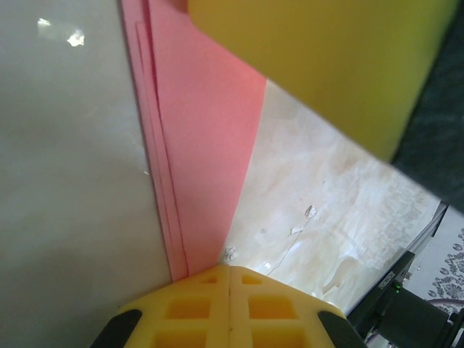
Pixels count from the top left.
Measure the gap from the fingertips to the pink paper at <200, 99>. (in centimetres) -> 6.0 centimetres
